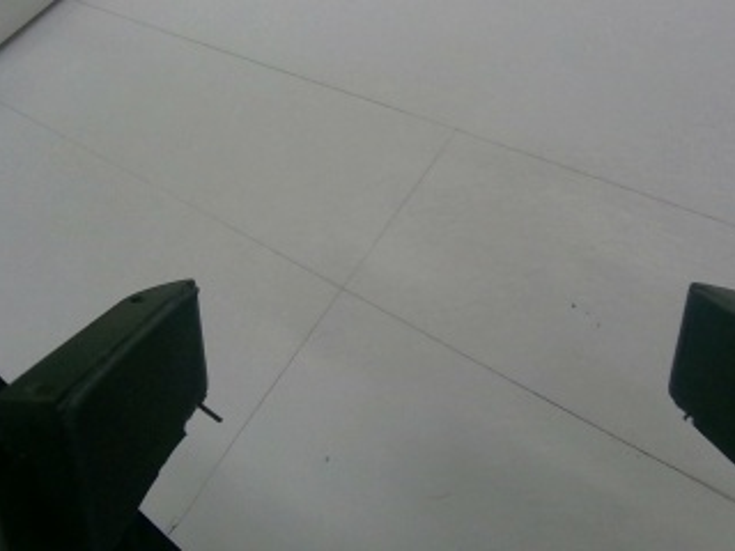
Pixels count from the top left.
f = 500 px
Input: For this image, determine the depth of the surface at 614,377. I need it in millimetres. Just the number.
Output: 165
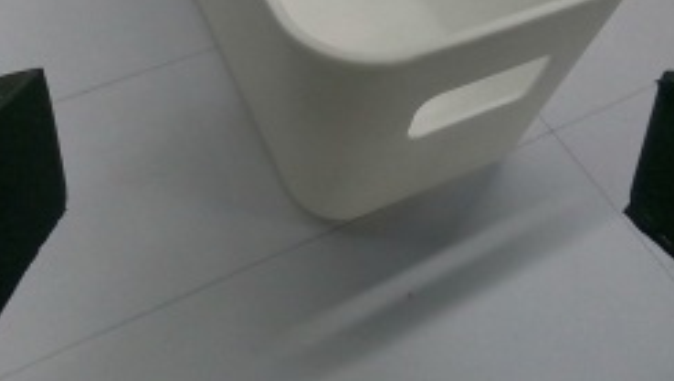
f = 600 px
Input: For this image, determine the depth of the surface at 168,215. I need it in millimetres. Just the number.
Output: 203
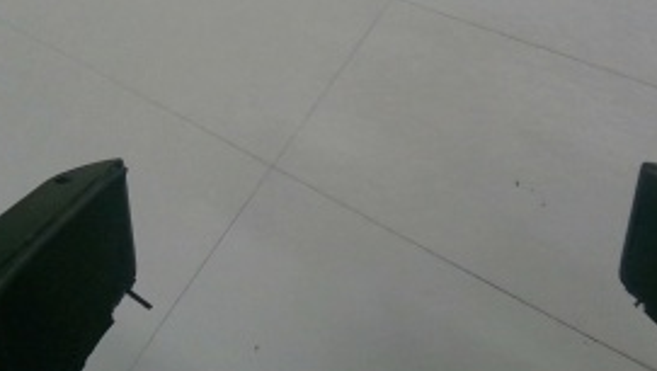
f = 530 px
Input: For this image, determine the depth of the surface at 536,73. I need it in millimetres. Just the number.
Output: 198
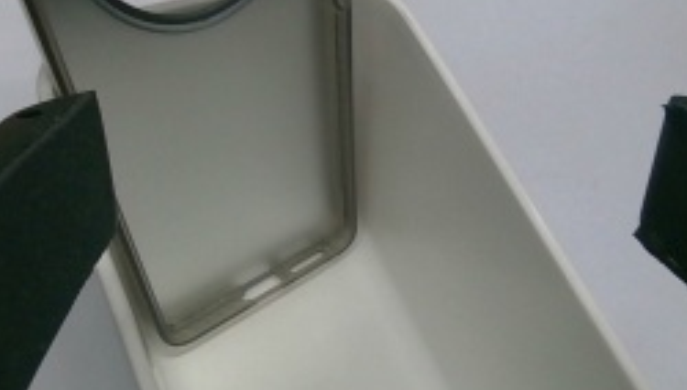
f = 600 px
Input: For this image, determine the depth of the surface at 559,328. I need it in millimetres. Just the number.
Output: 146
